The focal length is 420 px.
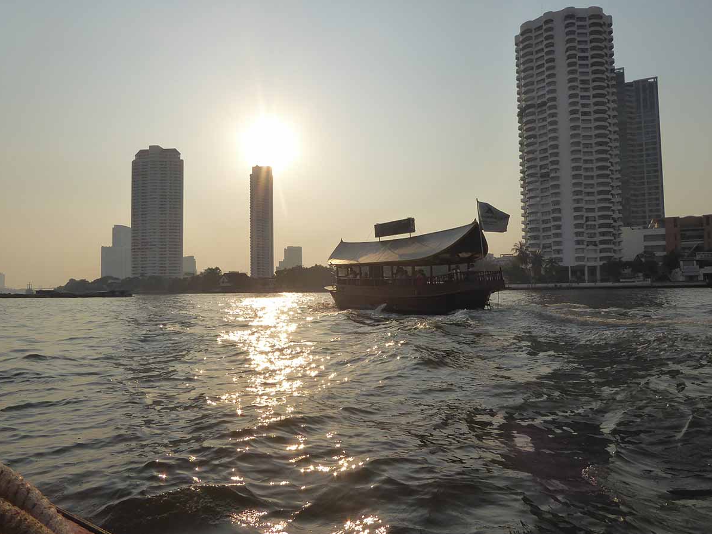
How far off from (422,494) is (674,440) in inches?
126

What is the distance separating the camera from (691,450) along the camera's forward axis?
14.5 feet

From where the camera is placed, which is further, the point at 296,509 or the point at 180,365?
the point at 180,365

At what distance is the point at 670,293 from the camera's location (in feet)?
169

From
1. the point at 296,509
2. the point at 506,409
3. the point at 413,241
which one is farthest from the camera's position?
the point at 413,241

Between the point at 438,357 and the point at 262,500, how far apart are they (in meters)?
7.62

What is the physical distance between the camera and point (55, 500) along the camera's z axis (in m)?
3.53

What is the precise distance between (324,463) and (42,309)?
173 ft

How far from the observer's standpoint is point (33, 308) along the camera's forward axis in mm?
48382

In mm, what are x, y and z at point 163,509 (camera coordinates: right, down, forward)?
(-1551, 1958, 3404)

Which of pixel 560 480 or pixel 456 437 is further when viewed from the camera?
pixel 456 437

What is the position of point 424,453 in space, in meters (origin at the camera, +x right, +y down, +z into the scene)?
(0.73, 2.01, 4.53)

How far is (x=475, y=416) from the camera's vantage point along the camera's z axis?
5836 mm

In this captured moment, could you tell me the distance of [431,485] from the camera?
3766 mm

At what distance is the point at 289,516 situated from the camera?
3.26m

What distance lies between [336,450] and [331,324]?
54.9 feet

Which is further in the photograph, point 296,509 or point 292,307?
point 292,307

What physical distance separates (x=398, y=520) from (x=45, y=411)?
19.3 ft

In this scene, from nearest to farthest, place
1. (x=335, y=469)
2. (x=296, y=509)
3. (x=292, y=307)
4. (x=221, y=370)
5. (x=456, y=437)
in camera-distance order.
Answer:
1. (x=296, y=509)
2. (x=335, y=469)
3. (x=456, y=437)
4. (x=221, y=370)
5. (x=292, y=307)

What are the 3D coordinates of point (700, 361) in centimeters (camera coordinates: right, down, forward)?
(731, 200, 897)

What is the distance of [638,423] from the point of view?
5.30m

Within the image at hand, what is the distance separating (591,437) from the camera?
15.9ft

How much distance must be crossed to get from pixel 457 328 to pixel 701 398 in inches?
434
